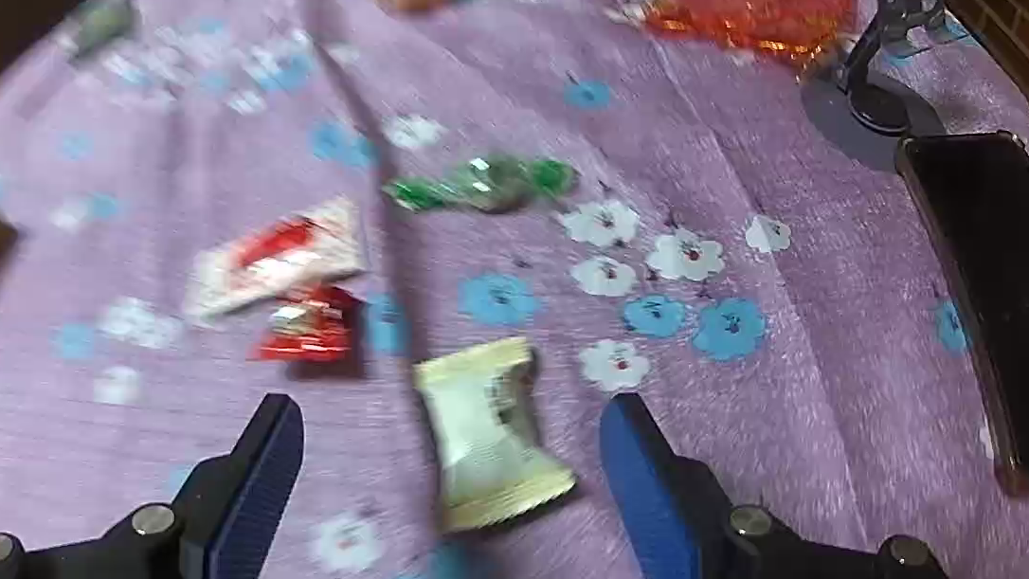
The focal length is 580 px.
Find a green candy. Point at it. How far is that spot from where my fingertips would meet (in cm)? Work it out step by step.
Where the fingertips would meet: at (452, 413), depth ≈ 12.9 cm
Green candy: at (487, 183), depth ≈ 22.2 cm
Forward = object depth − fingertip depth = 22.2 − 12.9 = 9.3 cm
Right of the fingertips ≈ 1.4 cm
Down from the fingertips ≈ -6.3 cm
Total distance = √(forward² + right² + down²) = √(9.3² + 1.4² + (-6.3)²) = 11.3 cm
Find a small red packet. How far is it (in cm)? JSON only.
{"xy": [312, 326], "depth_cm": 19.0}
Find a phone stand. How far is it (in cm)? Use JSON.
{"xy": [875, 106], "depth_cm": 22.1}
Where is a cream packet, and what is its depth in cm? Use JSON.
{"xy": [496, 435], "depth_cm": 15.8}
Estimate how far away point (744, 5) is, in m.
0.275
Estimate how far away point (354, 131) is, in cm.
26.5
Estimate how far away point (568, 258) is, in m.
0.206
